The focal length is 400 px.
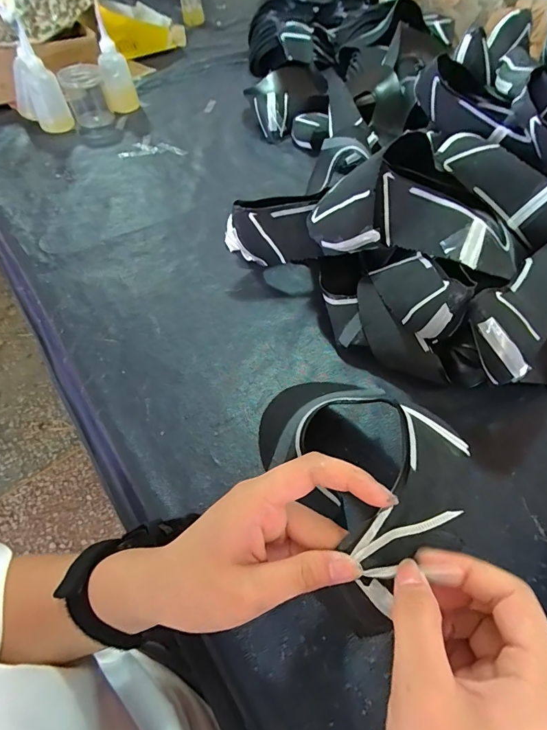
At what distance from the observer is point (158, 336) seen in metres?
0.478

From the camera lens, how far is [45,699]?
0.218 m

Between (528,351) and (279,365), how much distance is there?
242 millimetres

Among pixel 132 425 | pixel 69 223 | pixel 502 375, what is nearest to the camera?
pixel 502 375

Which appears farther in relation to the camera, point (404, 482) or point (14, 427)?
point (14, 427)

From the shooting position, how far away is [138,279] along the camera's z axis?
54.4 centimetres

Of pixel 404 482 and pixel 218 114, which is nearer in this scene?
pixel 404 482

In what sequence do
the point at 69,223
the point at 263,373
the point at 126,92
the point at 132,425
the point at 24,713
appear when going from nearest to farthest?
1. the point at 24,713
2. the point at 132,425
3. the point at 263,373
4. the point at 69,223
5. the point at 126,92

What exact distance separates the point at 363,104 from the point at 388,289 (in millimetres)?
529

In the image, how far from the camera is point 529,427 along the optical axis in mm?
392

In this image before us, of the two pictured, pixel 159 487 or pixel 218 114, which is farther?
pixel 218 114

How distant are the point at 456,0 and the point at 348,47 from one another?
1811 millimetres

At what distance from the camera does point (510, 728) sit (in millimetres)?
132

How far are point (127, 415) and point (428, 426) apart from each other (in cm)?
29.2

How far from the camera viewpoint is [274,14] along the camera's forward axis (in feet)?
3.170

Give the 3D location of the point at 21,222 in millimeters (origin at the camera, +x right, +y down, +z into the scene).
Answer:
(-384, -216, 623)

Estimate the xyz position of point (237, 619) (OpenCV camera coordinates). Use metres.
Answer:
(-0.017, 0.122, 0.188)

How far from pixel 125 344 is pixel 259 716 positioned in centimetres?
37.2

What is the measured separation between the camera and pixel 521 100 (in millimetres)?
492

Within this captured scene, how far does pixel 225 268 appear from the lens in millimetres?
559

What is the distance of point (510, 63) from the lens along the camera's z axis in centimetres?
59.0

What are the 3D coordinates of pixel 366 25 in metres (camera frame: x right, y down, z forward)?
(0.221, -0.803, 0.959)

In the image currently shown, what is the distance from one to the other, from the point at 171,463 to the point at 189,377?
10.1 cm
